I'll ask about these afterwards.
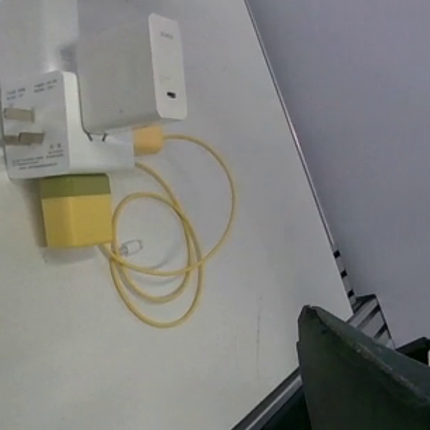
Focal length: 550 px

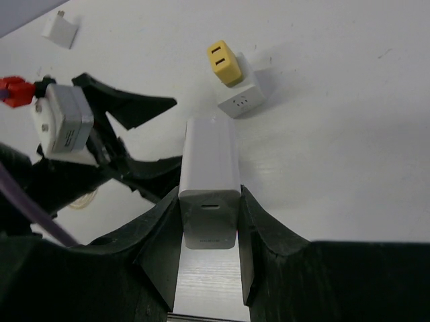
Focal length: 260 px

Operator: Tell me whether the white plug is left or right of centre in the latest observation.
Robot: Left.
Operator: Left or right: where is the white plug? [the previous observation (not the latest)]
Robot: Left.
